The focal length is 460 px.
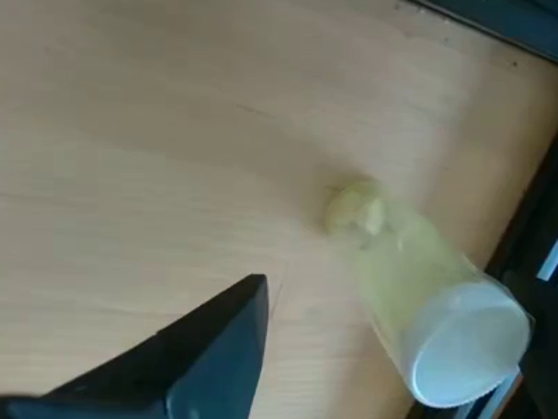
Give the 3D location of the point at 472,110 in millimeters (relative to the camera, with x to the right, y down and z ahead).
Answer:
(58, -30, 131)

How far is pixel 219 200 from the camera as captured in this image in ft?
0.419

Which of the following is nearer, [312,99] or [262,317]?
[262,317]

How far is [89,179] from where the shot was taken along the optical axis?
118 mm

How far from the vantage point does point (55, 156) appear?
11.5 centimetres

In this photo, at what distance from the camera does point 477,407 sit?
16.5cm

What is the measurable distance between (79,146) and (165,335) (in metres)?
0.059

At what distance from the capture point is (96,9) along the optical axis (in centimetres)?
10.3

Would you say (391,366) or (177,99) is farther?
(391,366)

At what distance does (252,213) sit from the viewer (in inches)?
5.18

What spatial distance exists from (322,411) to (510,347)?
10.8 centimetres

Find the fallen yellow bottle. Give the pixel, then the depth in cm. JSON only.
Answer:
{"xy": [423, 300], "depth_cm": 8.4}

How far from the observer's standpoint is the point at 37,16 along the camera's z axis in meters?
0.102

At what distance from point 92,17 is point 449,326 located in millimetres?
97

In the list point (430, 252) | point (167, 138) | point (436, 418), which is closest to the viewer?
point (430, 252)

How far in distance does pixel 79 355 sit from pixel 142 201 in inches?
2.07

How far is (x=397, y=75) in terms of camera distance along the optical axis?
0.400 feet

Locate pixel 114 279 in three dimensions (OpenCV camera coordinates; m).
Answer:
(-0.044, 0.019, 0.132)
